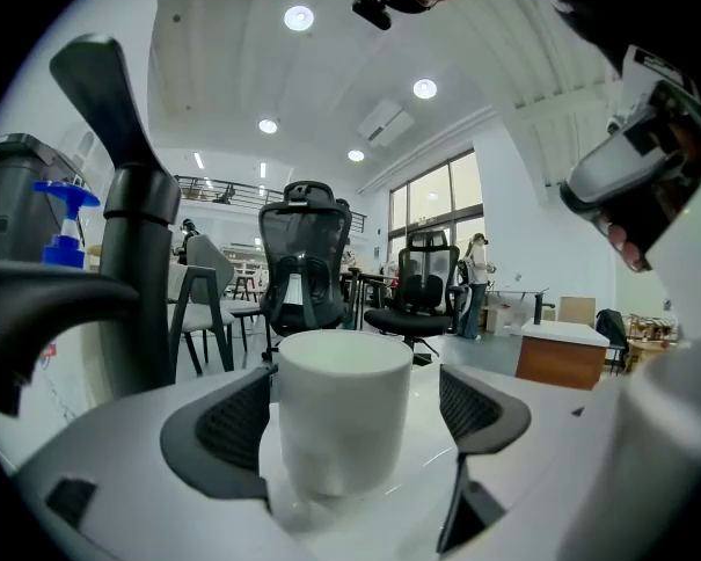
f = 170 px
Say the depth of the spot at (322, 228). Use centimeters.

Estimated at 87.0 centimeters.

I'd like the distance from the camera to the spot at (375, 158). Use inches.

Maybe 200.1 inches.

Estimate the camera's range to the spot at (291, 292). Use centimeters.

Close to 86.8 centimeters.

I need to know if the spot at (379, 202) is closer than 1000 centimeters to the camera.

yes

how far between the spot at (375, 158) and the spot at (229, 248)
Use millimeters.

roughly 5483 millimeters

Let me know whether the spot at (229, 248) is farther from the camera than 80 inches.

yes

